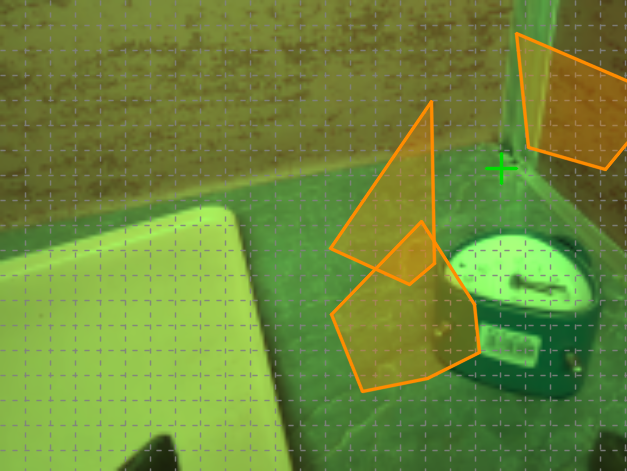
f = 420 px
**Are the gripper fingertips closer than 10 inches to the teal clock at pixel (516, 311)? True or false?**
True

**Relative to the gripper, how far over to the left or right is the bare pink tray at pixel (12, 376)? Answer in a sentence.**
To line the gripper up with the bare pink tray at pixel (12, 376), it needs to move 9.0 inches to the left.

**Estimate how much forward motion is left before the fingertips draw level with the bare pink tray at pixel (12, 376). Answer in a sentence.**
Along the gripper's pointing direction, the bare pink tray at pixel (12, 376) lies ahead of the fingertips by 5.4 inches.

